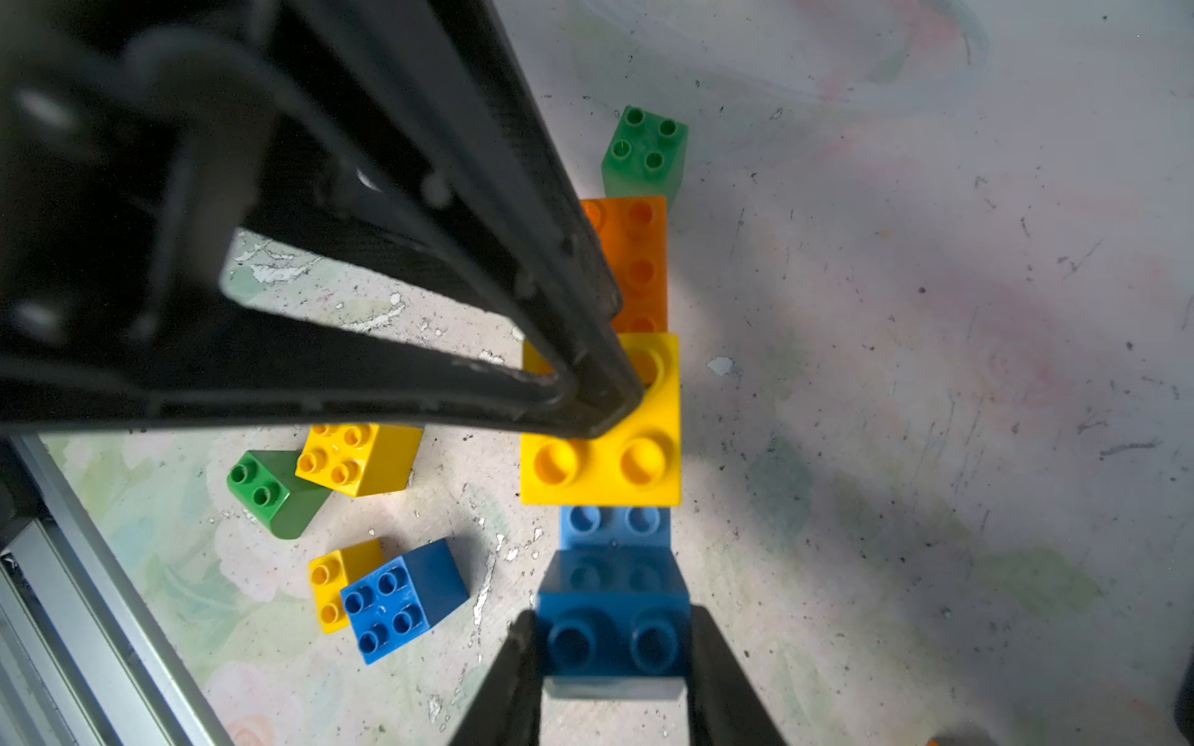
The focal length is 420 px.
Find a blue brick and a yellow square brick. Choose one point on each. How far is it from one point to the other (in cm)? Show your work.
Blue brick: pixel (412, 592), depth ≈ 17.9 cm
Yellow square brick: pixel (619, 470), depth ≈ 7.8 cm
Gap in the image plane ≈ 10.8 cm
Depth gap = 17.9 − 7.8 = 10.1 cm
Straight-line distance = √(gap in the image plane² + depth gap²) = √(10.8² + 10.1²) = 14.8 cm
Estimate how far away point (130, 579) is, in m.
0.233
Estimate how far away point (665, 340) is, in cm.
8.1
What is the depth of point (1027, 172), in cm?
22.1
